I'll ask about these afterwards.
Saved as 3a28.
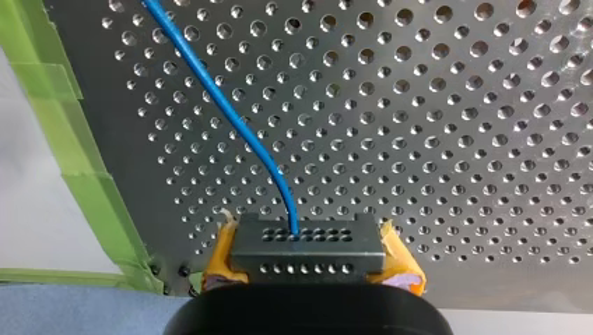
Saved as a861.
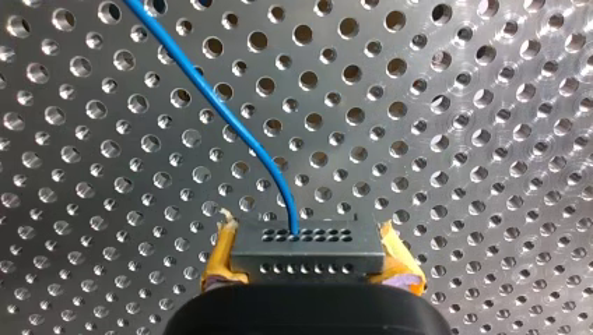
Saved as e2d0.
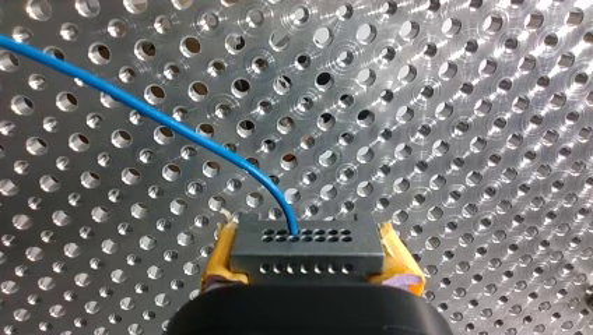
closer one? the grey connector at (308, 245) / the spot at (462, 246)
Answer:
the grey connector at (308, 245)
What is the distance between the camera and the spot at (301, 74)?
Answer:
7.9 inches
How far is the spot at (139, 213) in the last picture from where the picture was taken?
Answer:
8.9 inches
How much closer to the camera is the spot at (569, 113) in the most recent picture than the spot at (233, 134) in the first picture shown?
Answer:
2.6 inches
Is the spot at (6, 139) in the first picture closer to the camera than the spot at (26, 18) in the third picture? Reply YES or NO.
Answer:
NO
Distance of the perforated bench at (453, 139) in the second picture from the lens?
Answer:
8.2 inches
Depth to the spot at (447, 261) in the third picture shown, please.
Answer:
10.0 inches
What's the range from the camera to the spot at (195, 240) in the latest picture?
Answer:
9.2 inches
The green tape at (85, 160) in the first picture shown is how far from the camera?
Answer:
12.7 inches
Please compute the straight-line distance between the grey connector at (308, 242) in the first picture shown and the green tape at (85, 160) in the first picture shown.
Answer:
10.6 inches
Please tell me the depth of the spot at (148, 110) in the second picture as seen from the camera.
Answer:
7.8 inches
